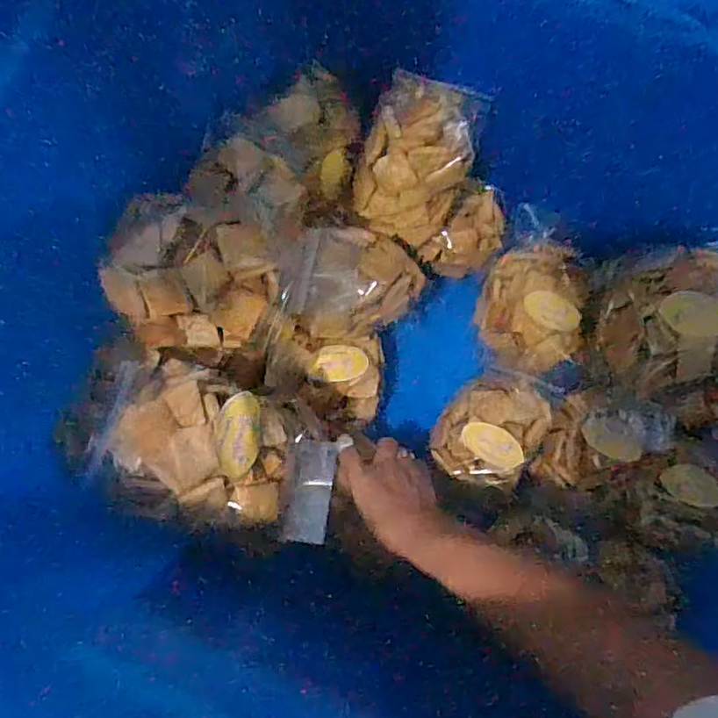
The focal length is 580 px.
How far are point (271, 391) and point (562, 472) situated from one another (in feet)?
1.059

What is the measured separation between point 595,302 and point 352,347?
0.848ft

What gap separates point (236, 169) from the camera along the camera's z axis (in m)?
0.502

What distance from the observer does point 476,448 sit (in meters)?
0.609

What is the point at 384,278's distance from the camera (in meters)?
0.554

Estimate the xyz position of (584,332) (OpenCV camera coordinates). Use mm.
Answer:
(240, -29, 624)

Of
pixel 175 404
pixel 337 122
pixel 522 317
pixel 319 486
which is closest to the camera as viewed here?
pixel 175 404

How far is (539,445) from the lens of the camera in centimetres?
62.7

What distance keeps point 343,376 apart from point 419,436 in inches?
5.25

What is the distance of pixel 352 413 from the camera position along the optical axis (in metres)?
0.622

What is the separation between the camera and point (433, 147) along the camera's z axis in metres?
0.529

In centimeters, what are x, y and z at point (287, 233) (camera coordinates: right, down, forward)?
(-6.4, -11.2, 52.6)

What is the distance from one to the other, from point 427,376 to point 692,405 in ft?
0.908

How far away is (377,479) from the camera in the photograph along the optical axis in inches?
21.43

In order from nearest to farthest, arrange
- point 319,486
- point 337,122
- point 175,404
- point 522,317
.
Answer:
point 175,404, point 319,486, point 337,122, point 522,317

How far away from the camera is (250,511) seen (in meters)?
0.427

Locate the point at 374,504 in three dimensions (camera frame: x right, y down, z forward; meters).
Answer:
(0.014, 0.129, 0.521)

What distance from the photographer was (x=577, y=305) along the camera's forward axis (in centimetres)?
62.4

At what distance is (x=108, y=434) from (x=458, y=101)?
40.5 centimetres

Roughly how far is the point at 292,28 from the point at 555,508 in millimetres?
539

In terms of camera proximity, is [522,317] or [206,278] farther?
[522,317]

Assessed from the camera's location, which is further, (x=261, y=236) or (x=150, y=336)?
(x=261, y=236)
